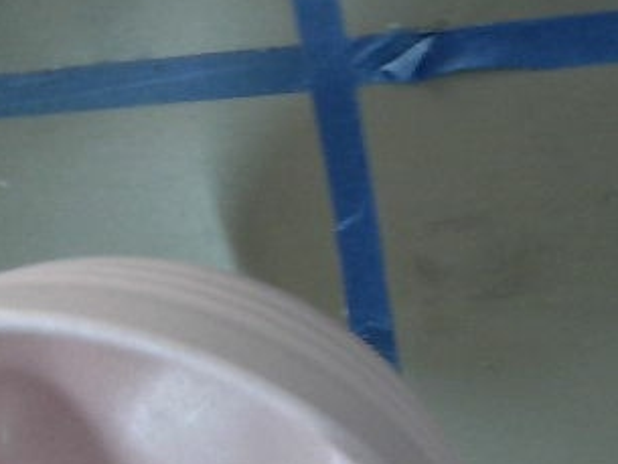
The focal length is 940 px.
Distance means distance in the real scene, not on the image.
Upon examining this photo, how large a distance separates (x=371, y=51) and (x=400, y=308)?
0.06 metres

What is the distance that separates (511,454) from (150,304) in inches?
4.93

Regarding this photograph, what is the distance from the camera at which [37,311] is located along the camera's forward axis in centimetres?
12.0

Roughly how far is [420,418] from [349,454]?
0.03 meters

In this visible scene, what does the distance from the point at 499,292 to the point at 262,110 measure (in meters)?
0.06

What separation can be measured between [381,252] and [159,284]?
0.281ft

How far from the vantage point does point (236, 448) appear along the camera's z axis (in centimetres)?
17.7

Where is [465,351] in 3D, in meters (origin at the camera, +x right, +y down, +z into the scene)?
(0.035, 0.027, 0.211)

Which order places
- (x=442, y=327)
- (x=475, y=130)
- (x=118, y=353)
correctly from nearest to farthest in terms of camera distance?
(x=118, y=353), (x=475, y=130), (x=442, y=327)

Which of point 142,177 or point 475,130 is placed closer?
point 475,130

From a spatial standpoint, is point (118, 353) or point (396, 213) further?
point (396, 213)

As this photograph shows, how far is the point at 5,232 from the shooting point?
23.5 cm

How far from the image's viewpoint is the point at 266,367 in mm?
117

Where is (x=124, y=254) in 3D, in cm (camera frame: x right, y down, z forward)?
(-4.3, 0.5, 22.7)

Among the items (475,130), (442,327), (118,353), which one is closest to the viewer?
(118,353)

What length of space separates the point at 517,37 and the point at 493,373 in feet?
0.25

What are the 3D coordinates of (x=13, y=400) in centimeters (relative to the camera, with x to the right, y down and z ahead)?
(-5.3, 3.0, 17.5)

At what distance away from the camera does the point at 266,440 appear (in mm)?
175

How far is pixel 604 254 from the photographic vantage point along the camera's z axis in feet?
0.63

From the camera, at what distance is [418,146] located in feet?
0.64

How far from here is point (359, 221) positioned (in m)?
0.21

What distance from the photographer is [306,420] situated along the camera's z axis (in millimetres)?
114
